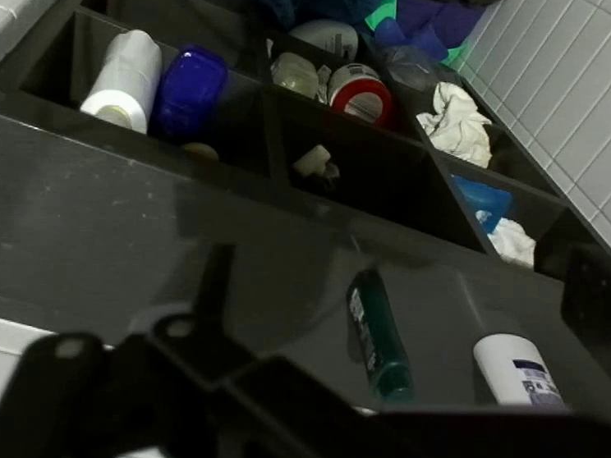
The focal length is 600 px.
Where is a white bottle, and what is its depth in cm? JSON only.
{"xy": [120, 102], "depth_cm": 56.4}
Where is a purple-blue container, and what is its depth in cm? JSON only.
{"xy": [196, 75], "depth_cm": 73.1}
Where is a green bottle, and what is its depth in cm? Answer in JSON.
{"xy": [372, 317], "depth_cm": 52.1}
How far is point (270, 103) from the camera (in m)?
0.72
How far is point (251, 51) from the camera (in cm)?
89.1
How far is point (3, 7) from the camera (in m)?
0.52
